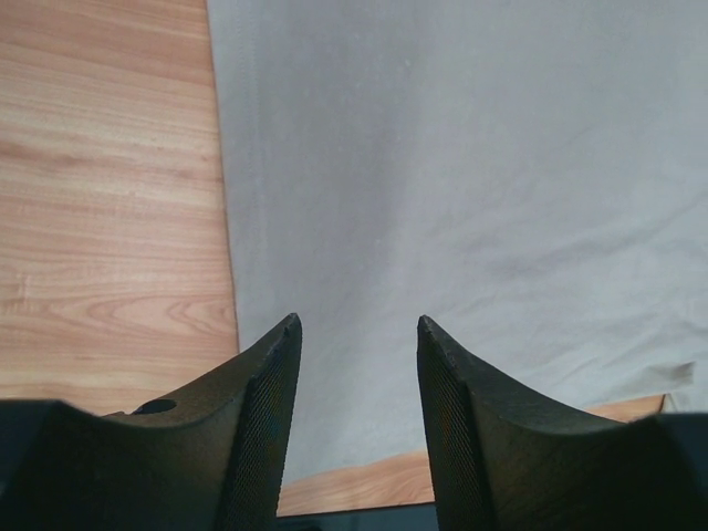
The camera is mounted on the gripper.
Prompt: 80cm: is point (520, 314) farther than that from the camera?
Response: no

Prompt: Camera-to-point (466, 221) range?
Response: around 29.7cm

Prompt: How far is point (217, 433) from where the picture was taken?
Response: around 6.3cm

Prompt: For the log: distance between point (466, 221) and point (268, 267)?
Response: around 13.7cm

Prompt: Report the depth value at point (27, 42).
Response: around 19.9cm

